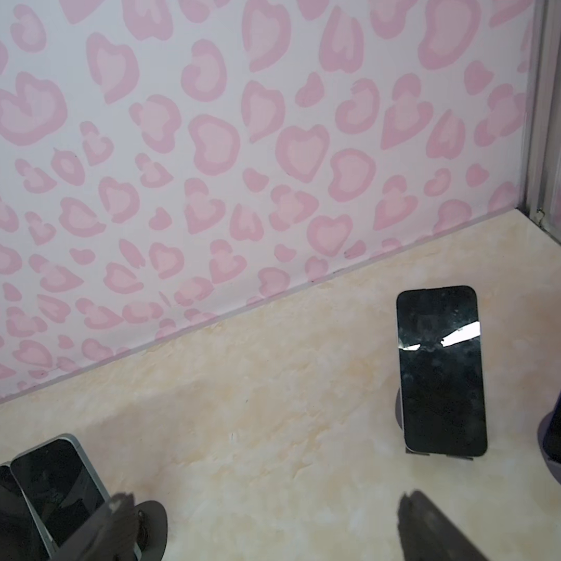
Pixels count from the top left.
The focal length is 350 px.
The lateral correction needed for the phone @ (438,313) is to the right.
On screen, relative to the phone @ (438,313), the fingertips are lower.
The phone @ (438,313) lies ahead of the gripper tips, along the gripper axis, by 22.7 centimetres.
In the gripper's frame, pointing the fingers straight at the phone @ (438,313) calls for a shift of 16.6 centimetres right and 5.8 centimetres down.
